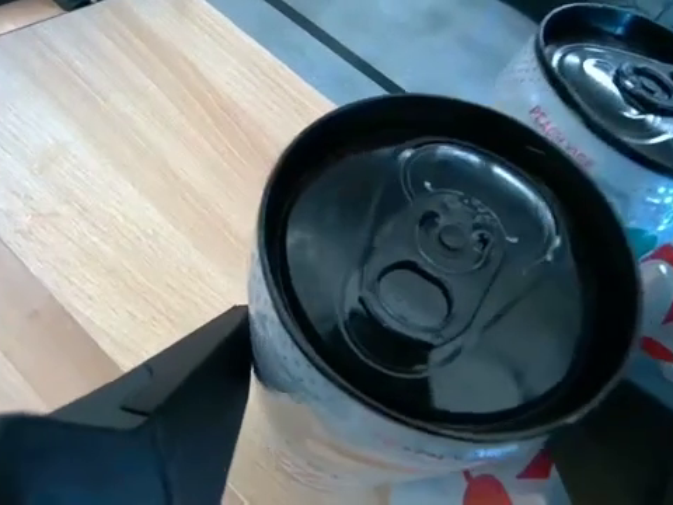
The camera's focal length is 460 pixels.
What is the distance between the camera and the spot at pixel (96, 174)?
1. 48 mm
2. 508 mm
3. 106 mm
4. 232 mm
4

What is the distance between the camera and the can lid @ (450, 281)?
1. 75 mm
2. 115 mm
1

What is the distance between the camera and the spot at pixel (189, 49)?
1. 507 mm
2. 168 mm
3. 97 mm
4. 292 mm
4

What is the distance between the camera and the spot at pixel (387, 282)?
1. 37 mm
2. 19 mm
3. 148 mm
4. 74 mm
4

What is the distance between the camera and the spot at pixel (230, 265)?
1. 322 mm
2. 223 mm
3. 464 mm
2

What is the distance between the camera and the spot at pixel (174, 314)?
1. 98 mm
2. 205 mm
2

